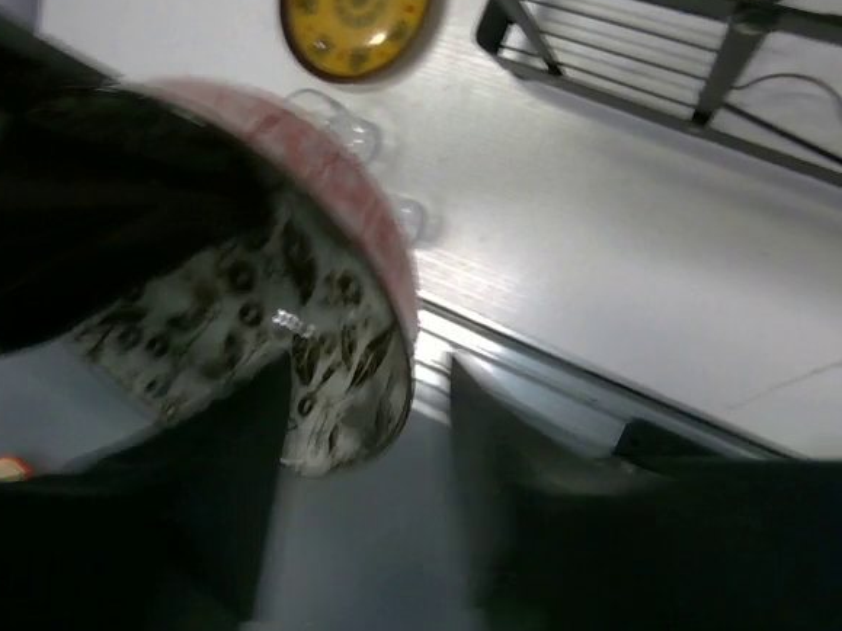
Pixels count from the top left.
The way the plate near 355,3 must go, vertically in the frame, to land at the small bowl near 316,287 is down.
Pushing the small bowl near 316,287 to the plate near 355,3 moves it, in depth from the camera, farther
From the camera's view, the hand is located, with respect to the plate near 355,3, on the right.
Relative to the gripper, the small bowl near 316,287 is on the left.
